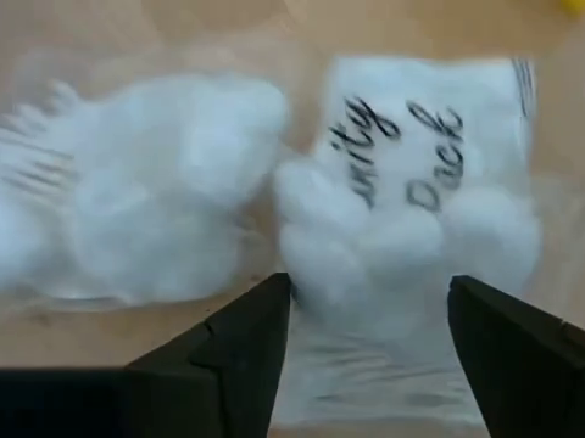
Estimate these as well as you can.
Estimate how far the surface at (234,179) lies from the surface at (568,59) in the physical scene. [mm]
196 millimetres
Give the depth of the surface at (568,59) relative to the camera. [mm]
200 millimetres
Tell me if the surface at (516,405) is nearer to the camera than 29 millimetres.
no
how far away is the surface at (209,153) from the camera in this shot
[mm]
129 millimetres
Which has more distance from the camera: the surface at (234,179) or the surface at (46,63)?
the surface at (46,63)
